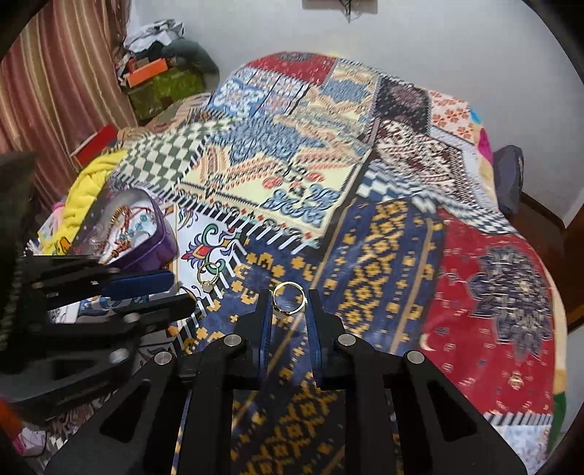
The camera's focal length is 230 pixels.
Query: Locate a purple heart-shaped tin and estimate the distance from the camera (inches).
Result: (162,245), 6.5 inches
